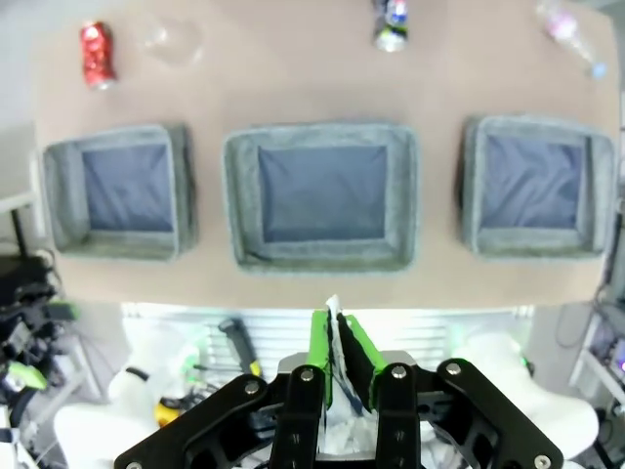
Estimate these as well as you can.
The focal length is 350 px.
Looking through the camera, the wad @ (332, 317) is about 14 centimeters away.
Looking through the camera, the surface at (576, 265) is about 58 centimeters away.
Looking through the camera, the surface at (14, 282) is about 138 centimeters away.
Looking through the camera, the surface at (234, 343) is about 82 centimeters away.
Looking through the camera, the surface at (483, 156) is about 53 centimeters away.
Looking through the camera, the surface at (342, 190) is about 57 centimeters away.
